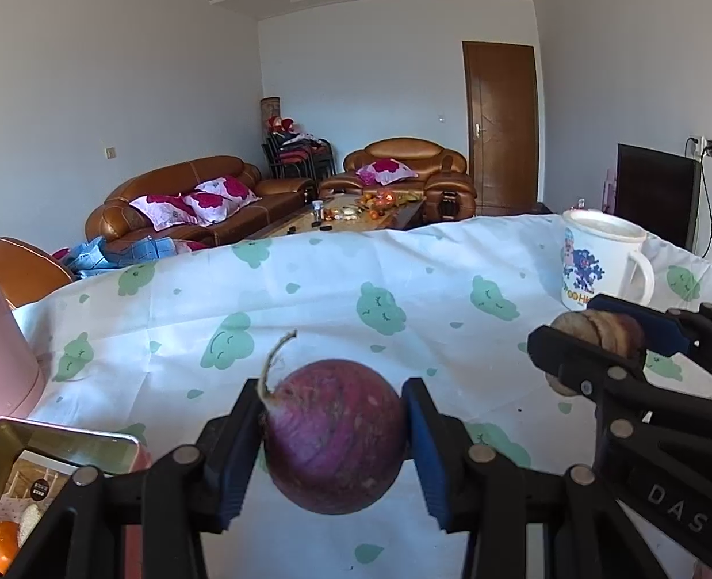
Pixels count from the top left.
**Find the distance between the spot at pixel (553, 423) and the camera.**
0.194 m

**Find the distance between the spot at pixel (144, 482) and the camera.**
0.059 m

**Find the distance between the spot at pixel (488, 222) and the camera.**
0.413 m

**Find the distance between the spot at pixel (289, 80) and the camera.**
3.950 m

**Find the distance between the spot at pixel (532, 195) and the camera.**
3.870 m

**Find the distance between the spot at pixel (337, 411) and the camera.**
0.091 m

